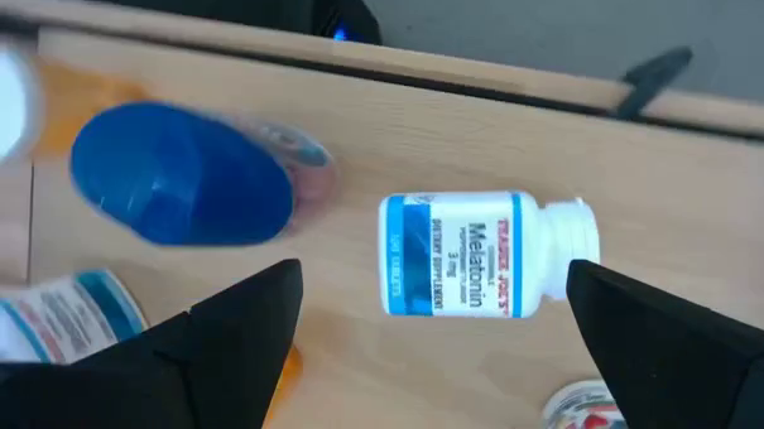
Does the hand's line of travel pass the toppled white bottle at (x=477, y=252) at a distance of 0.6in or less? Nope.
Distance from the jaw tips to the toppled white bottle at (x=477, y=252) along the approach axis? 4.5cm.
